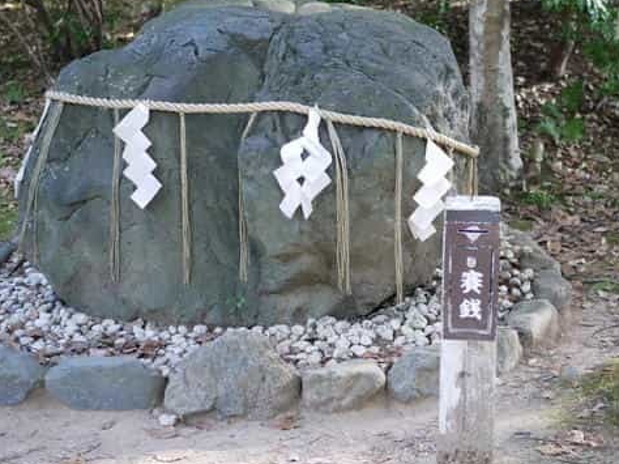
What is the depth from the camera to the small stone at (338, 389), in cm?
476.6
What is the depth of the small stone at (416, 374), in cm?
481.6
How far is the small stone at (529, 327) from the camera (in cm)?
548.8
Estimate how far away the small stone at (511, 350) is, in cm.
514.5
